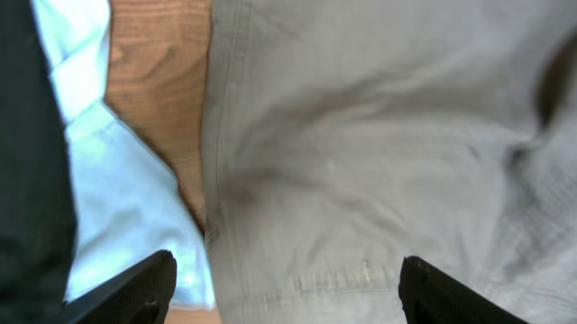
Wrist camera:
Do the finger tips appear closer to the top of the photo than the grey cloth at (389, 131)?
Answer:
no
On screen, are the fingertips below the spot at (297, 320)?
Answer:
no
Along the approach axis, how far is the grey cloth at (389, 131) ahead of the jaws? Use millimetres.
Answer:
168 mm
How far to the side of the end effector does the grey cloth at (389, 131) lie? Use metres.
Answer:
0.087 m right
